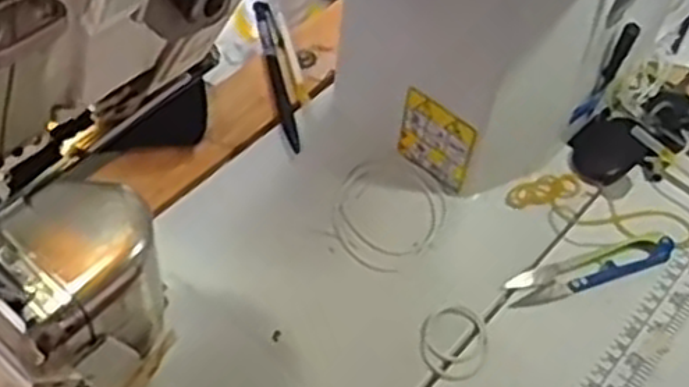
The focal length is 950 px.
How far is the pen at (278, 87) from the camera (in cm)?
62.1
